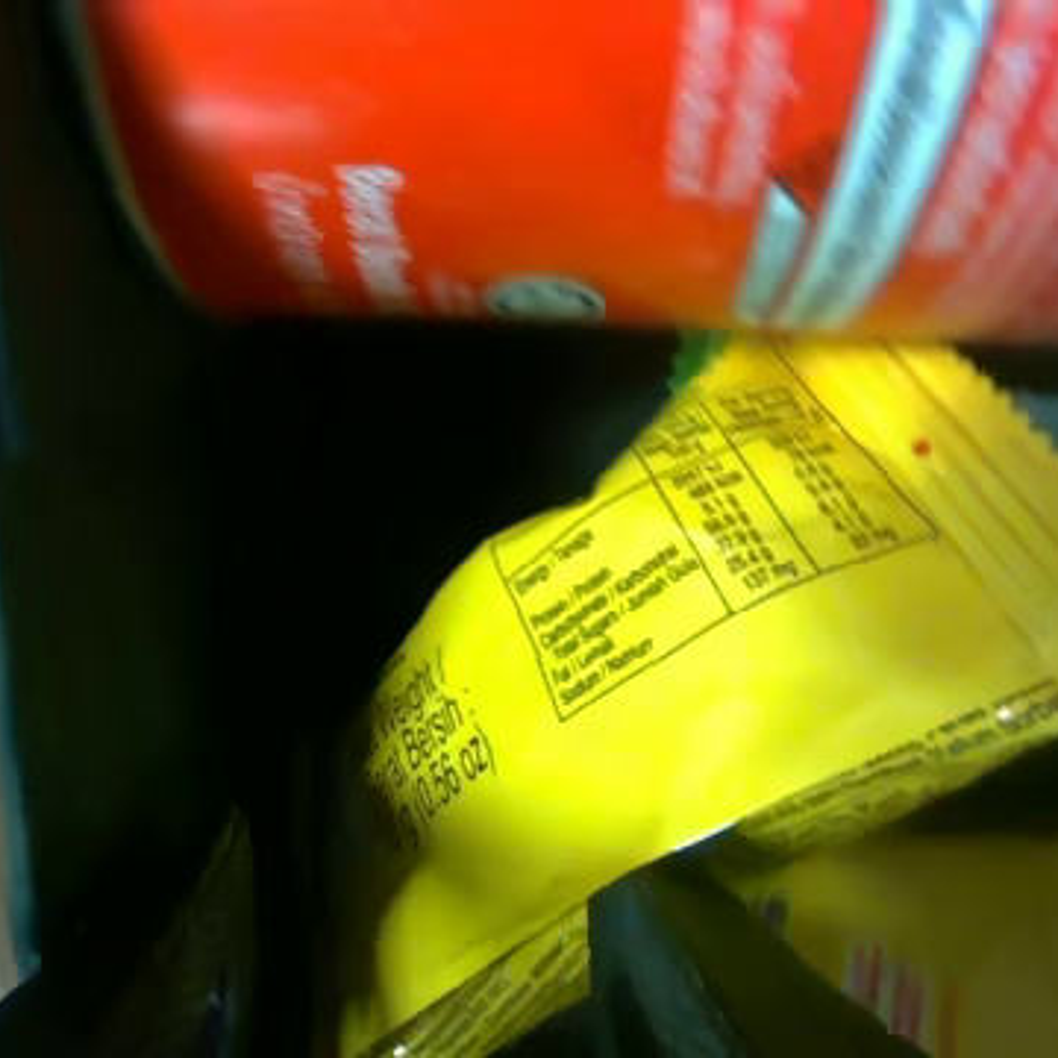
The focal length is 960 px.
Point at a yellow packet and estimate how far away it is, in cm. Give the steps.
Pixel: (742, 621)
Opposite edges: (363, 821), (1050, 442)
Apparent size = √((1050 - 363)² + (821 - 442)²) = 785 px
Actual size ≈ 7.1 cm
Distance from the camera = focal length × actual size / apparent size = 960 × 7.1 / 785 = 8.7 cm
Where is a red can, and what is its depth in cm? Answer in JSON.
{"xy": [653, 148], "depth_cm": 6.4}
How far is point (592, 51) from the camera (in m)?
0.060
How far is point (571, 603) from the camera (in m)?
0.085
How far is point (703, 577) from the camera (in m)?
0.081
